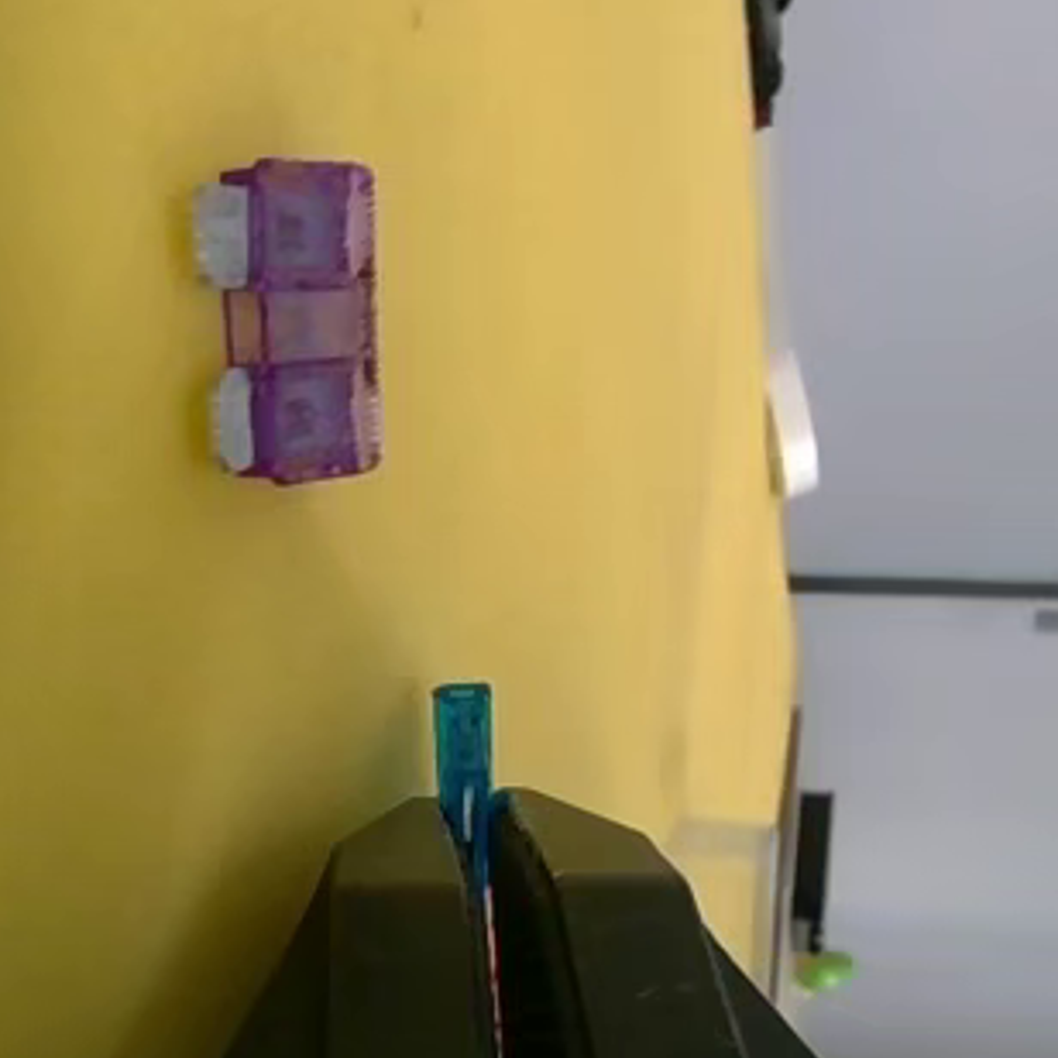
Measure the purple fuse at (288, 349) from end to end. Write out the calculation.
Real span ~ 2.0 cm
Endpoints: (283, 159), (293, 482)
Span in the image = sqrt((293 - 283)**2 + (482 - 159)**2) = 323 px
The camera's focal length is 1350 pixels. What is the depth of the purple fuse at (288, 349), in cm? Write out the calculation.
Depth = focal length * real span / span in the image = 1350 * 2.0 / 323 = 8.4 cm
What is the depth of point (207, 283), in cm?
7.9
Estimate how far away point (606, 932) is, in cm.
7.4
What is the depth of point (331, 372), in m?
0.09
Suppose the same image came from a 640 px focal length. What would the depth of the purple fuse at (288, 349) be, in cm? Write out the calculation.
Depth = focal length * real span / span in the image = 640 * 2.0 / 323 = 4.0 cm
